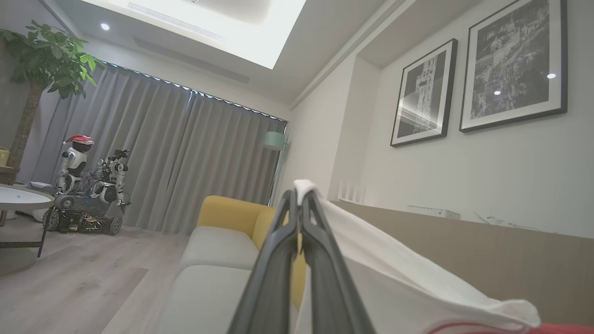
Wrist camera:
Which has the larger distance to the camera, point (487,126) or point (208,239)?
point (208,239)
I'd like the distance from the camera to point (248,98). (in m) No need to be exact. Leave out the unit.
3.6
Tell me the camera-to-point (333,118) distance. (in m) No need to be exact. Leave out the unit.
2.1
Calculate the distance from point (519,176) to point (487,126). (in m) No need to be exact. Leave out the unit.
0.3
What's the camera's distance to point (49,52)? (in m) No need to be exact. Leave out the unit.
2.1
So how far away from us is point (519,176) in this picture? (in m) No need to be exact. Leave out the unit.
0.9
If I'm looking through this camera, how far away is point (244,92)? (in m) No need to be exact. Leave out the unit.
3.6
